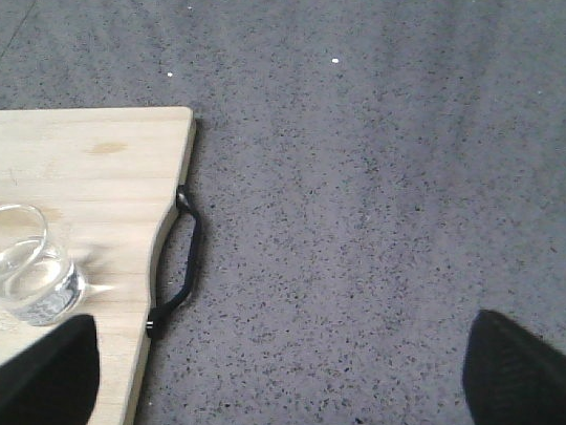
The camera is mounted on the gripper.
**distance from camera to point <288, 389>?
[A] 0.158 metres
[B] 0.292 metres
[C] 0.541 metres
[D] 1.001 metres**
B

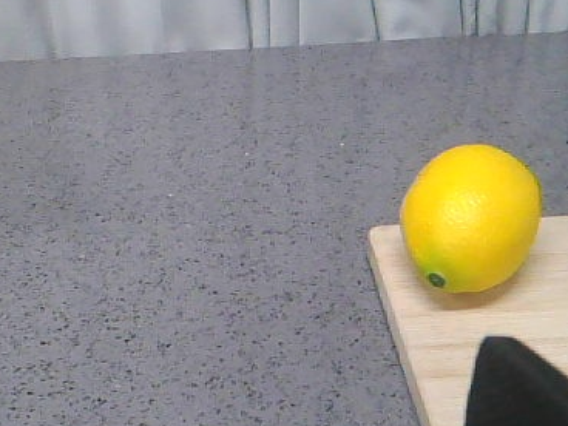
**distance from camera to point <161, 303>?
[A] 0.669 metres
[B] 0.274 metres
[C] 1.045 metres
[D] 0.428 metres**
D

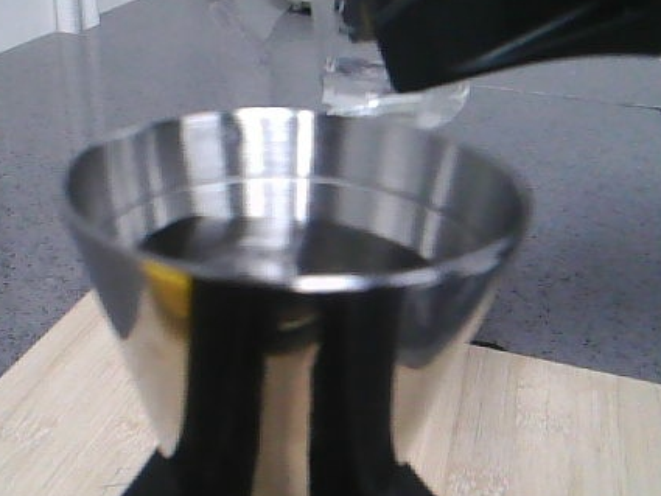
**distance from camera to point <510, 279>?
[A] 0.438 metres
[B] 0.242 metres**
A

